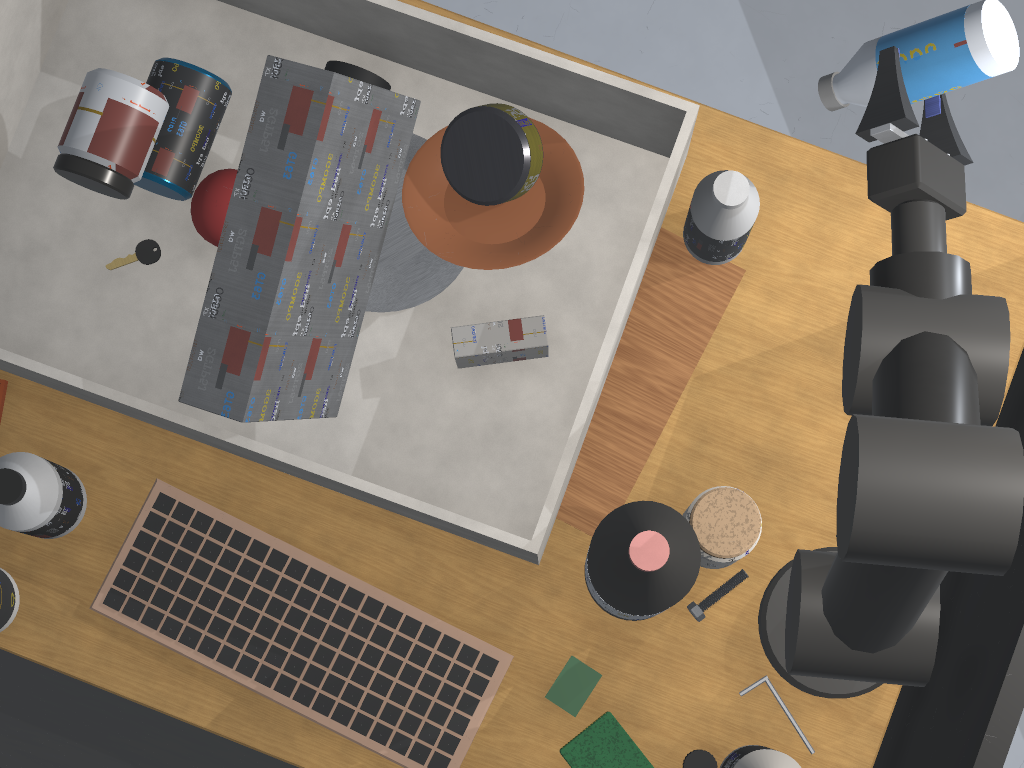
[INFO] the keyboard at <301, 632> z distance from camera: 1.9 m.
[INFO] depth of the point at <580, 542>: 1.9 m.
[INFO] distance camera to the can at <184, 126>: 1.8 m.
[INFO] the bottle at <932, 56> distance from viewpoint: 1.6 m.
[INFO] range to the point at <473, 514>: 1.9 m.
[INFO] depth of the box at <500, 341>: 1.8 m.
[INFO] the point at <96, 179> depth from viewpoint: 1.8 m.
